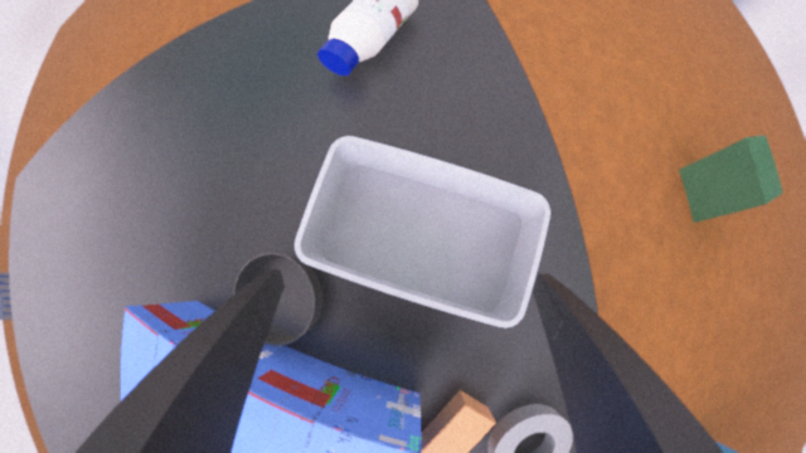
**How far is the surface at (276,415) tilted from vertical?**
90 deg.

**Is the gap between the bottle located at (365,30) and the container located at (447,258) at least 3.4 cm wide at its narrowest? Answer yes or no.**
Yes.

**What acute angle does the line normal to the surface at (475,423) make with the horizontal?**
90 deg.

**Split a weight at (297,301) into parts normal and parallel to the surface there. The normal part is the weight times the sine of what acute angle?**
90 deg.

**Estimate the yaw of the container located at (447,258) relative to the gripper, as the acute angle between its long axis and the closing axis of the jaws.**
17 deg.

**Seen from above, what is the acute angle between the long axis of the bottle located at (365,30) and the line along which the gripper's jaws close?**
61 deg.

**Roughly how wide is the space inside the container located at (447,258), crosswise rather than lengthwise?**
7.0 cm.

